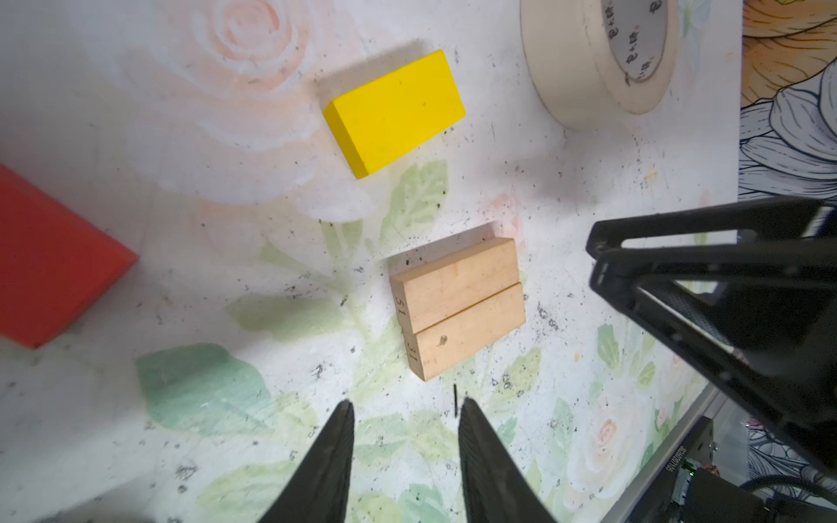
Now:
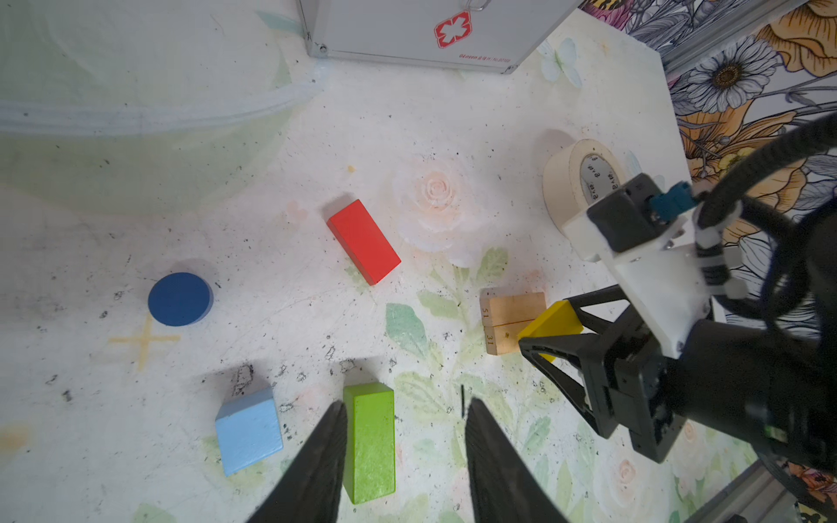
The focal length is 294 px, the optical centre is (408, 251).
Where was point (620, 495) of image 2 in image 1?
[597, 461]
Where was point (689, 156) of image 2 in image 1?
out of view
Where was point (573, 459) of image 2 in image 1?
[545, 452]
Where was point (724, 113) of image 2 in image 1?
out of view
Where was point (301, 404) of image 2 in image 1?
out of view
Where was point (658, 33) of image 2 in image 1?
out of view
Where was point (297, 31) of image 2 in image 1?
out of view
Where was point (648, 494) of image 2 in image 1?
[626, 442]
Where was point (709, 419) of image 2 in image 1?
moved
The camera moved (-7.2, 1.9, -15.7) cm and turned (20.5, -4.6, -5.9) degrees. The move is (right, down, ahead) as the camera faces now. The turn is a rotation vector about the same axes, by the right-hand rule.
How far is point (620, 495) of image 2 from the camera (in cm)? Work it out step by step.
Match in image 1: (597, 461)
Lens distortion: small, but non-square pixels can throw off triangulation
Depth ≈ 32.6 cm
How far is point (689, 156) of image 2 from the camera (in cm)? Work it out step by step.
Match in image 1: out of view, so can't triangulate
Depth ≈ 62.5 cm
